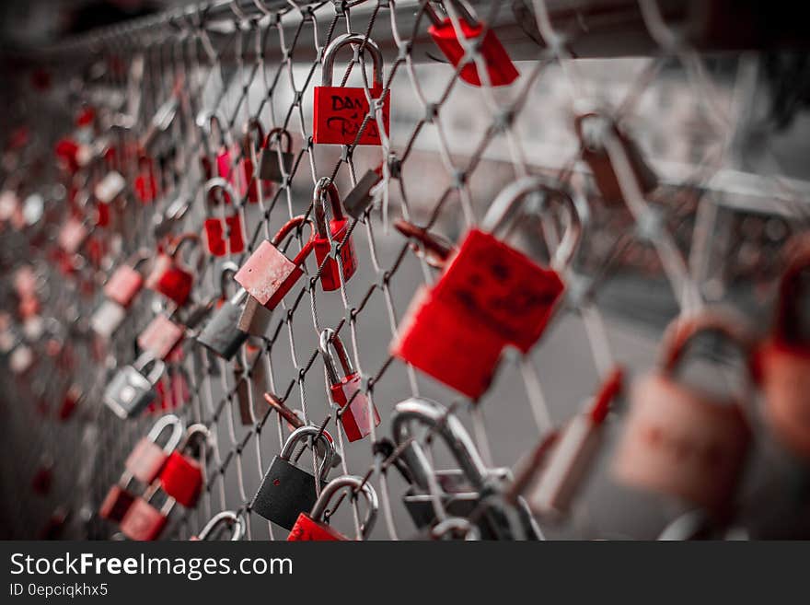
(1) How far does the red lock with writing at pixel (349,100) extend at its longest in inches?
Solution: 2.1 in
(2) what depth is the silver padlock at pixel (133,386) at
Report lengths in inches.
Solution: 33.6 in
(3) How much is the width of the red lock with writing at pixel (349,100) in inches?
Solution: 1.4 in
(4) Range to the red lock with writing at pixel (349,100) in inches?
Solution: 21.3 in
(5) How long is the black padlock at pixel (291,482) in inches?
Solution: 2.1 in
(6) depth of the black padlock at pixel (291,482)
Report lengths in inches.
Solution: 23.2 in
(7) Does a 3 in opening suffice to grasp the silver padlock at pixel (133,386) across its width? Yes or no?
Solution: yes
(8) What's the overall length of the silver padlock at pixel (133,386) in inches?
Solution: 2.0 in
